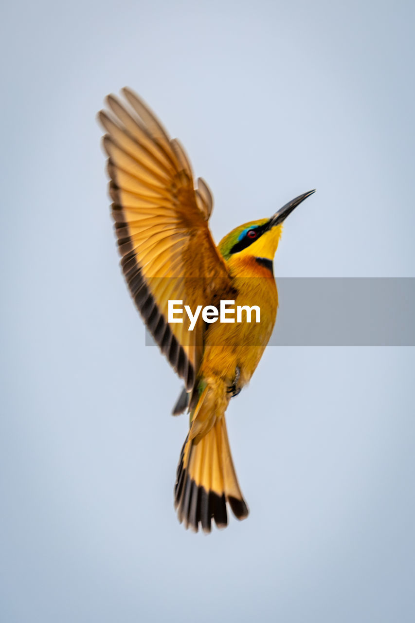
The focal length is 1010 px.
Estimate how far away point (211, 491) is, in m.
0.494
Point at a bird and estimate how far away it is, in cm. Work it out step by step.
Location: (191, 280)
Endpoints: (132, 90), (238, 517)
Span in the image = √((238 - 132)² + (517 - 90)²) = 440 px
True span ≈ 19.0 cm
Distance = focal length · true span / span in the image = 1010 · 19.0 / 440 = 43.6 cm
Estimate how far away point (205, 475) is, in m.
0.497
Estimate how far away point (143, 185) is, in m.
0.422
